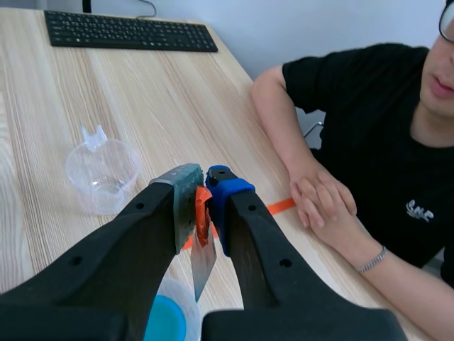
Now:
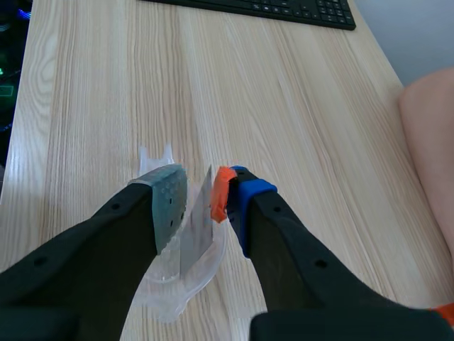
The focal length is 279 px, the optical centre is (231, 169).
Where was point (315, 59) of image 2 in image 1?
[191, 73]
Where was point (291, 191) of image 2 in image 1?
[184, 151]
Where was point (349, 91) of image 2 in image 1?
[217, 90]
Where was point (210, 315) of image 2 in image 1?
hidden
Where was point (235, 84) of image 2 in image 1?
[137, 94]
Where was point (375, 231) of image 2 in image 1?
[241, 166]
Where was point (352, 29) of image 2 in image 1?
[216, 51]
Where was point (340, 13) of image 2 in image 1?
[205, 42]
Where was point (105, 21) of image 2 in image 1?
[32, 63]
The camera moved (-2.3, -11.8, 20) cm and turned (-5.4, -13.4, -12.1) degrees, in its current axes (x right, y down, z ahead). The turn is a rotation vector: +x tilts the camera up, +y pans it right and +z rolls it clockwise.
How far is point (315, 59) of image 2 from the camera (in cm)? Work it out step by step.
Match in image 1: (191, 73)
Lens distortion: small
Without the rotation = (191, 73) rotated by (5.4, 13.4, 12.1) degrees = (281, 43)
Shift in x = 281 - 315 = -34 px
Pixels from centre = 281 - 231 = 50 px
Depth = (focal length × move right - pixels from centre × move ahead) / shift = (279 × (-2.3) - 50 × 20) / (-34) = (-641.7 - 1000) / (-34) = -1641.7 / (-34) = 48.3 cm
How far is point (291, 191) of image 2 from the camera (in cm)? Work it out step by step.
Match in image 1: (184, 151)
Lens distortion: small
Without the rotation = (184, 151) rotated by (5.4, 13.4, 12.1) degrees = (257, 122)
Shift in y = 122 - 191 = -69 px
Pixels from centre = 122 - 169 = -47 px
Depth = (focal length × move down - pixels from centre × move ahead) / shift = (279 × (-11.8) - (-47) × 20) / (-69) = (-3292.2 - (-940)) / (-69) = -2352.2 / (-69) = 34.1 cm
